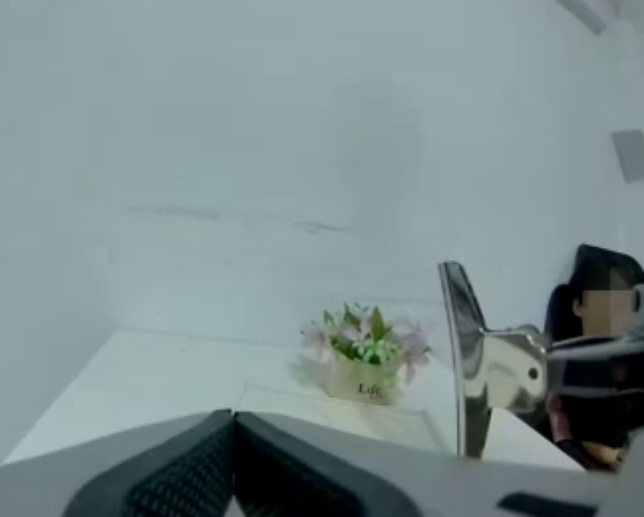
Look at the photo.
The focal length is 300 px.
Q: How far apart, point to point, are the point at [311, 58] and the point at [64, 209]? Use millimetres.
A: Around 673 mm, point to point.
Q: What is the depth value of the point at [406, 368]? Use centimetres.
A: Looks like 45.1 cm.
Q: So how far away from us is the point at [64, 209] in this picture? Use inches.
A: Looks like 19.9 in.
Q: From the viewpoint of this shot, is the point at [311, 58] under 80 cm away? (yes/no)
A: yes
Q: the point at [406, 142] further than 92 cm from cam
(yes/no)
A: no
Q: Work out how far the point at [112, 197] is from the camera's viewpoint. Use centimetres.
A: Approximately 54.0 cm.
